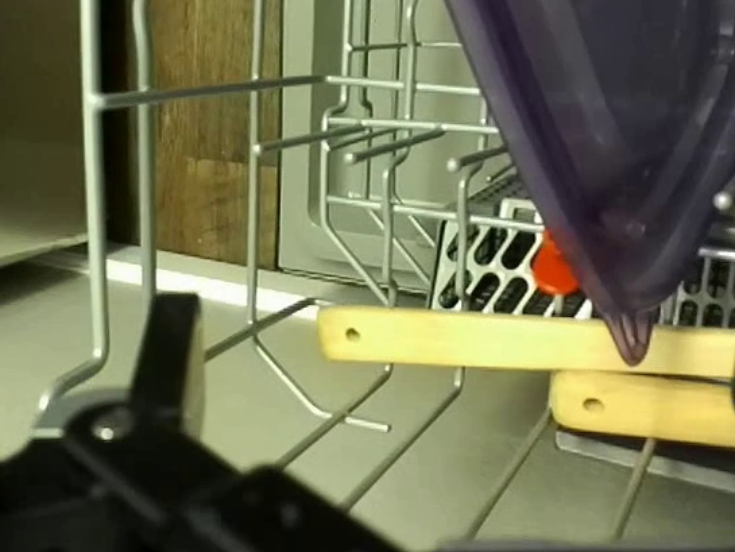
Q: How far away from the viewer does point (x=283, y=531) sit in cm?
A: 9.1cm
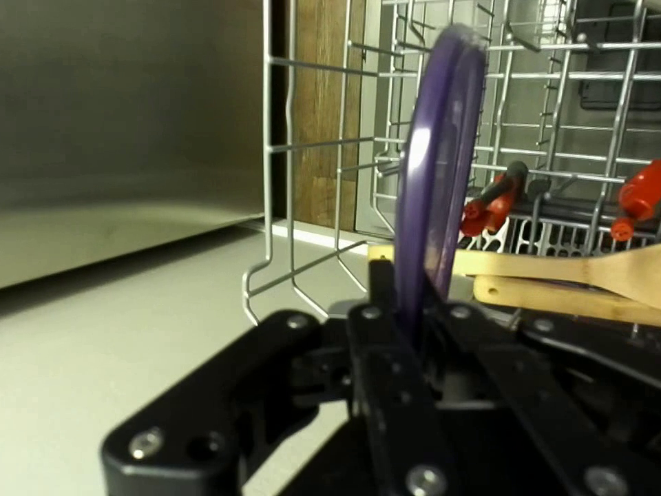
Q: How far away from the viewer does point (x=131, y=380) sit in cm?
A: 54.4cm
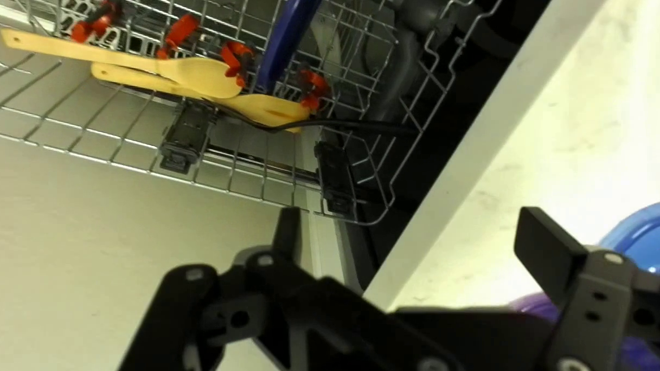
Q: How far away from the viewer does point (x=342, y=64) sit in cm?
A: 61.4cm
